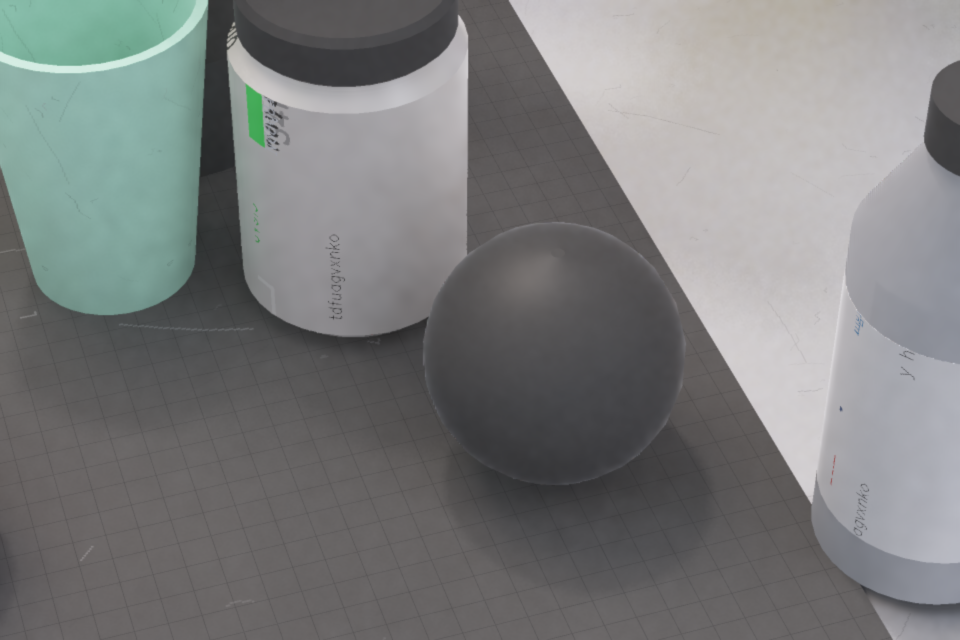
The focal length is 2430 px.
<question>distance the surface at (738, 74) and the surface at (457, 236)
In meters, please. Leave out the unit.</question>
<answer>0.147</answer>
<question>Say the depth of the surface at (738, 74). In meters, please. Leave out the unit.</question>
<answer>0.769</answer>
<question>What's the depth to the ball seen at (554, 353), in meters? Leave out the unit.</question>
<answer>0.585</answer>
